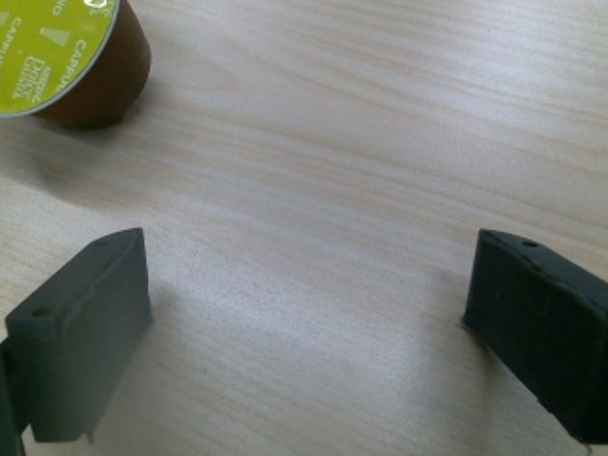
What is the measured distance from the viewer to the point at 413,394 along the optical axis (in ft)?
0.320

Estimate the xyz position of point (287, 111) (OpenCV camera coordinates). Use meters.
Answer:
(-0.006, -0.038, 0.135)

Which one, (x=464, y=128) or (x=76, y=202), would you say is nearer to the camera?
(x=76, y=202)

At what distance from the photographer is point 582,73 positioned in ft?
0.491

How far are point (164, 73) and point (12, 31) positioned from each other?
0.050 metres

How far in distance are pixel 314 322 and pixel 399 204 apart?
0.141 feet

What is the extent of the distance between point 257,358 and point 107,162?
2.94 inches

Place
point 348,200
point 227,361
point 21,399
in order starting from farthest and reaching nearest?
point 348,200 → point 227,361 → point 21,399

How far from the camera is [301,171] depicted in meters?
0.125

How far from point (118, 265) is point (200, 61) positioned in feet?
0.318

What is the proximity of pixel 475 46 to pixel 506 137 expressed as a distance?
42 millimetres

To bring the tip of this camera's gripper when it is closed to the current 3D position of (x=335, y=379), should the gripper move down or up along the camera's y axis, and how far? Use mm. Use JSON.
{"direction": "down", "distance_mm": 29}

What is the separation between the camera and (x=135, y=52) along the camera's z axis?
102 millimetres

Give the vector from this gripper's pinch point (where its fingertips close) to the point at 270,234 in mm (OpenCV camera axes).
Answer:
(-10, -5, 2)

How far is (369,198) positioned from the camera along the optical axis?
12.1 cm

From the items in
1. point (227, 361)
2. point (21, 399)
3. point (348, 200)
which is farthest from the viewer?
point (348, 200)

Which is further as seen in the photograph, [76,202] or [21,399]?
[76,202]

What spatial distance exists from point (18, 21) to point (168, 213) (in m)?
0.061

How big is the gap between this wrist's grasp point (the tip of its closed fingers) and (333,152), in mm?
35

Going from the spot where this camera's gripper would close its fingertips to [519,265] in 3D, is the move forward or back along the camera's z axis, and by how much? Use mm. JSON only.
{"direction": "back", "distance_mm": 35}

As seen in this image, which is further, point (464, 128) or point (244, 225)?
point (464, 128)

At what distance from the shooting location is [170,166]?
12.3 cm

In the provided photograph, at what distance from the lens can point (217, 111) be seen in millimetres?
134

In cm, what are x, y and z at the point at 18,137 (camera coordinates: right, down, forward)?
(-9.1, -2.9, 12.4)

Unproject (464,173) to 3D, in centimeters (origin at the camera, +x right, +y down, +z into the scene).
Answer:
(4.8, -1.6, 12.7)

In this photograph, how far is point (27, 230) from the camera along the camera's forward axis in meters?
0.110

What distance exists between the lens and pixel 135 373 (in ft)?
0.310
